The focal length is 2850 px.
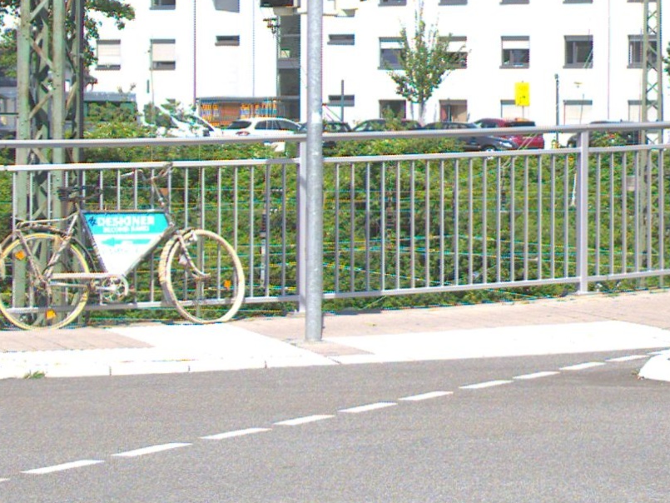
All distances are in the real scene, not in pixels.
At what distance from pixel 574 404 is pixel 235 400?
187cm

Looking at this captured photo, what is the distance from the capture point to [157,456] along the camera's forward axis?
1295 cm

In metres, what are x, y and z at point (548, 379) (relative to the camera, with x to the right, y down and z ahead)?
(1.24, 0.74, 16.60)

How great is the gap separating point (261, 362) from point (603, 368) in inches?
86.7

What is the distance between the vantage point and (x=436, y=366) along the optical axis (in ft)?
58.8

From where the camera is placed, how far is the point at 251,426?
14163 mm

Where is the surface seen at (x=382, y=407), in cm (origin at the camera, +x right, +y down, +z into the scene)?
(25, 81, 1504)

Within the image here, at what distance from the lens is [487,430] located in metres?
13.8

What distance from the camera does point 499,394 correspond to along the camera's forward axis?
15728 millimetres

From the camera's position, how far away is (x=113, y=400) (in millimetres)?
15766

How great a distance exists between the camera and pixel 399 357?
18541mm

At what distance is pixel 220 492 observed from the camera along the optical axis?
11494 millimetres

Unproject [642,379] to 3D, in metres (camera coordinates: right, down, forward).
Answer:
(1.78, 0.74, 16.53)

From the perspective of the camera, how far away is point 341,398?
1566 cm
